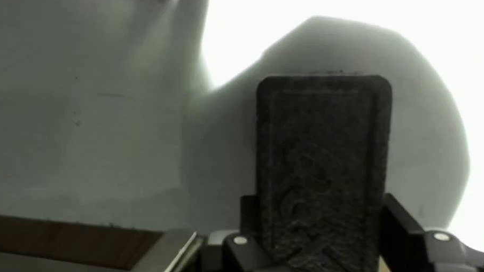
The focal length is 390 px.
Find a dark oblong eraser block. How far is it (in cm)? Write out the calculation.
Location: (323, 113)
Endpoints: (257, 187), (384, 189)
Size in pixels = sqrt((384 - 257)**2 + (189 - 187)**2) = 127 px
True size ~ 5.0 cm
Distance from the camera = focal length * true size / size in pixels = 390 * 5.0 / 127 = 15.4 cm
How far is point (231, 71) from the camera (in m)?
0.18
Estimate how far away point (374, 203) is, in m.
0.15
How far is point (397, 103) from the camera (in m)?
0.17
